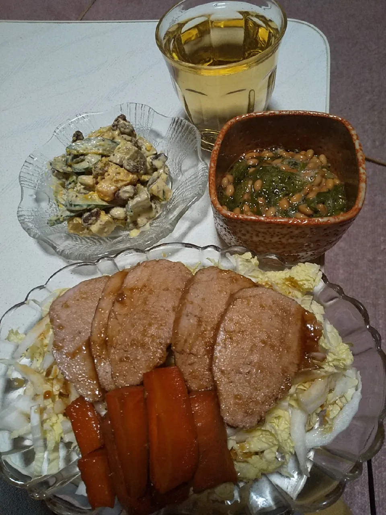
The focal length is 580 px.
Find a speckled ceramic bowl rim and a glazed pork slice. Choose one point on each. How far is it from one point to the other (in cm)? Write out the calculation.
Speckled ceramic bowl rim: pixel (288, 220), depth ≈ 34.2 cm
Glazed pork slice: pixel (257, 353), depth ≈ 33.0 cm
Difference in the image plane ≈ 7.9 cm
Depth difference = 34.2 - 33.0 = 1.2 cm
Straight-line distance = √(difference in the image plane² + depth difference²) = √(7.9² + 1.2²) = 8.0 cm
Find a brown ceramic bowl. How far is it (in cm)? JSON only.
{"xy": [289, 138], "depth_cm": 40.1}
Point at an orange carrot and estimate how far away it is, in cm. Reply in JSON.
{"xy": [170, 429], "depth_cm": 30.9}
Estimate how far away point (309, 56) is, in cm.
51.0
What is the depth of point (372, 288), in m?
0.480
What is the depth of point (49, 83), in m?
0.526
